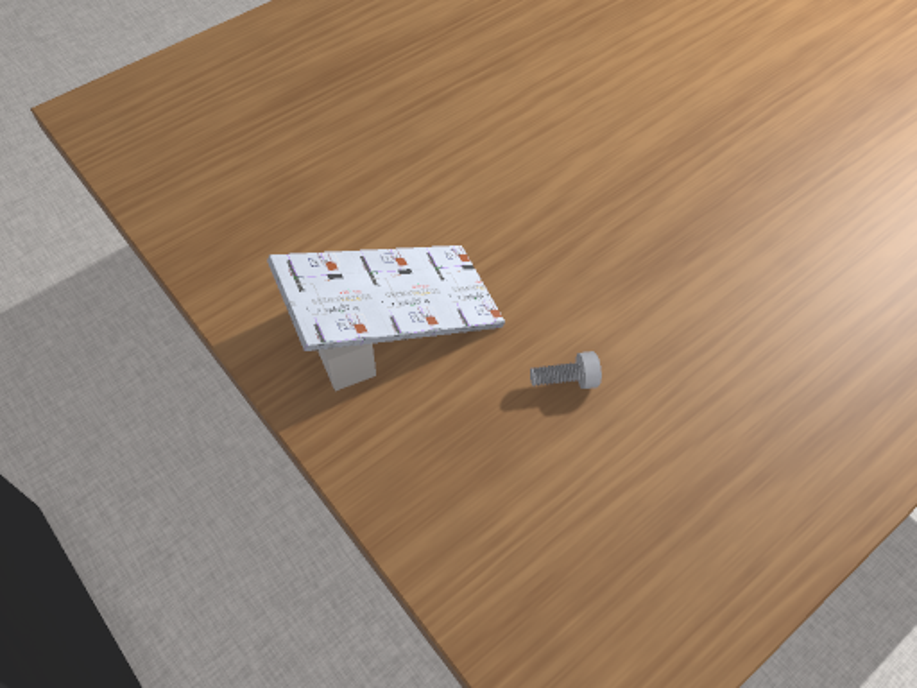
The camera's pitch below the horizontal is 59°.
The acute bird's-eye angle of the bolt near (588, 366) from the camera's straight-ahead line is 79°.
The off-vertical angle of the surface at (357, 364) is 0°.
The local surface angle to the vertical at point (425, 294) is 67°.
